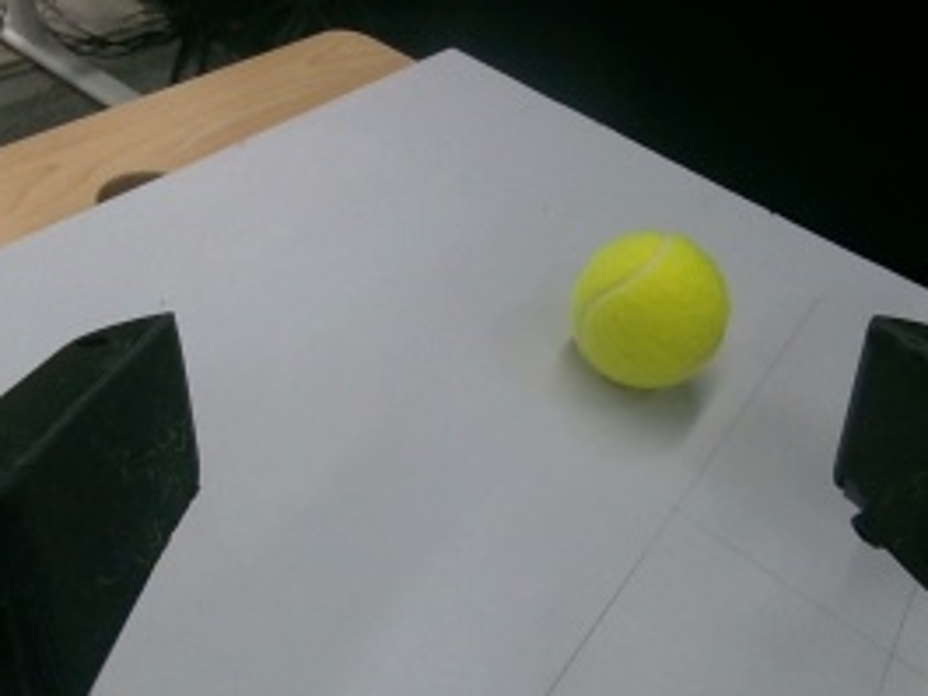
How wide is the tennis ball, for grasping purposes in cm? Digits only.
Answer:
6
Looking at this photo, what's the depth of the tennis ball in cm? Digits only.
Answer:
30
